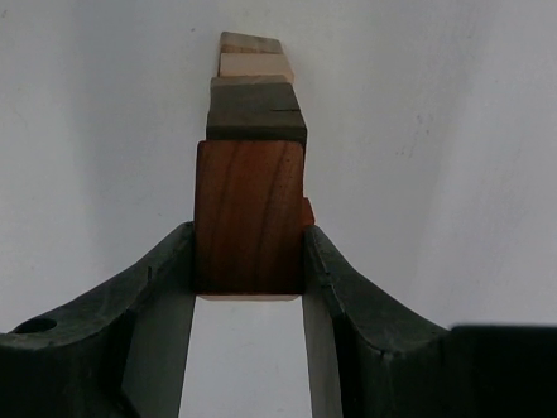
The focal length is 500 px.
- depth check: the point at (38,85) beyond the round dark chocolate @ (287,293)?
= Can't see any round dark chocolate.
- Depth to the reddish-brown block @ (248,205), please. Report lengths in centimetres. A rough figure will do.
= 14
